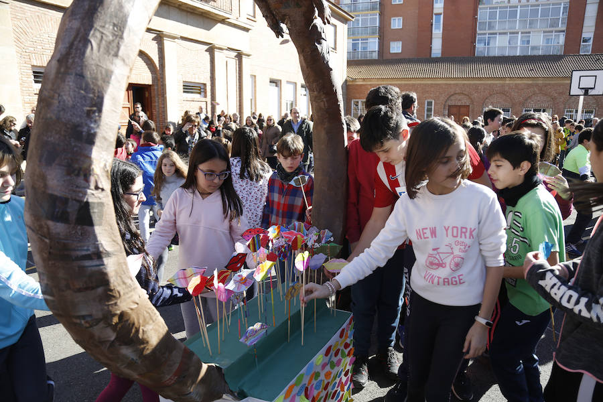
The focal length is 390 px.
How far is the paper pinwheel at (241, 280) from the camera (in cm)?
159.9
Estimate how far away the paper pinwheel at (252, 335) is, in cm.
148.5
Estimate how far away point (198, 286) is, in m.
1.516
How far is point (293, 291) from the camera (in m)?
1.759
